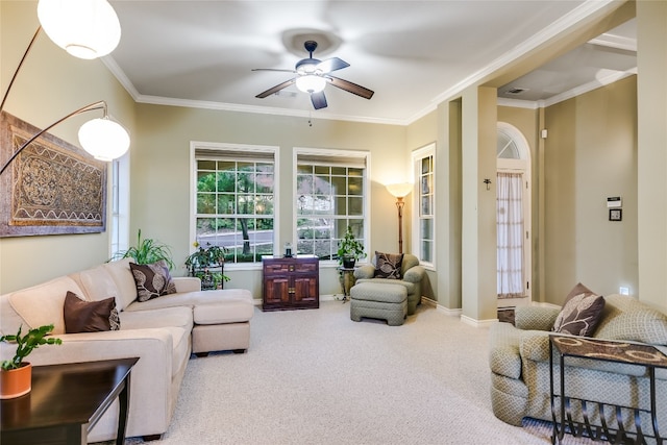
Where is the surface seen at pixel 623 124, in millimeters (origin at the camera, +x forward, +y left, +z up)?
(4277, -3593, 1213)

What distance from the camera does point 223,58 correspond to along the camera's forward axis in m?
3.81

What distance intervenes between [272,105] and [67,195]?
3.16 metres

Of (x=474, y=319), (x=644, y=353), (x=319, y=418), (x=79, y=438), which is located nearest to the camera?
(x=79, y=438)

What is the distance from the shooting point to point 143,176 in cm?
498

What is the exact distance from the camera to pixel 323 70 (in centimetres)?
323

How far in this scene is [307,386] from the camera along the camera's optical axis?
8.91 ft

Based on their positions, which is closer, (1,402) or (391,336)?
(1,402)

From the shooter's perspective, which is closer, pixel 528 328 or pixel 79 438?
pixel 79 438

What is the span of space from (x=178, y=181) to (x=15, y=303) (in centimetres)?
342

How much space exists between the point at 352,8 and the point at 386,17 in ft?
1.06

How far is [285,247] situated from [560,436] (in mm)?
4216

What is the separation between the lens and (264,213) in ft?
18.3

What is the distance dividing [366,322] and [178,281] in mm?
2354

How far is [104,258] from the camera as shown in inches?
151

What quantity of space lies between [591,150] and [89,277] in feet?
19.4

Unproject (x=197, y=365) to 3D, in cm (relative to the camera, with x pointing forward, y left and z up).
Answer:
(312, 123, -129)

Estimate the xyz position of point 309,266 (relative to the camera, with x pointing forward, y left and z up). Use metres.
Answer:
(5.21, 0.37, -0.66)

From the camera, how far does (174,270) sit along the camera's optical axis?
5.09 metres

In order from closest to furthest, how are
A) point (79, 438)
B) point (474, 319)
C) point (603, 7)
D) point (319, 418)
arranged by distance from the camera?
point (79, 438), point (319, 418), point (603, 7), point (474, 319)

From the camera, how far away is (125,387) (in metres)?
1.82

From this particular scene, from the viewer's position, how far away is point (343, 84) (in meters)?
3.50

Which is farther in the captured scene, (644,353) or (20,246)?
(20,246)
